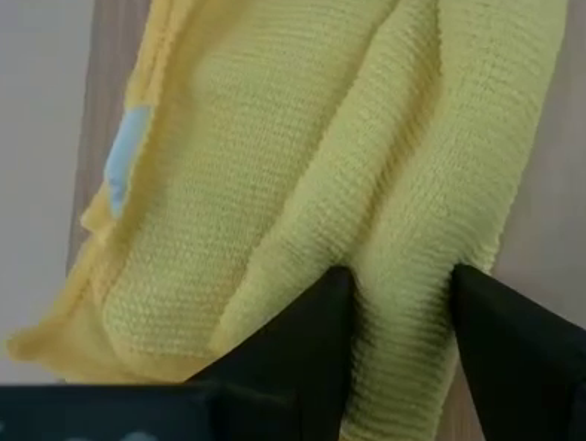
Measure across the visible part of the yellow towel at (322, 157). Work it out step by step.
True size ≈ 9.4 cm
Opposite edges: (126, 94), (504, 217)
Apparent size = √((504 - 126)² + (217 - 94)²) = 398 px
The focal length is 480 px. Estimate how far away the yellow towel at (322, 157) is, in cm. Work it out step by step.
Depth = focal length · true size / apparent size = 480 · 9.4 / 398 = 11.3 cm
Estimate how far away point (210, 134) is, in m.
0.116
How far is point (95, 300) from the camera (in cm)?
11.4
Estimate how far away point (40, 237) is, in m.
0.124
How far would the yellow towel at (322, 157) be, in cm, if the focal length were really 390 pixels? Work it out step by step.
Depth = focal length · true size / apparent size = 390 · 9.4 / 398 = 9.2 cm
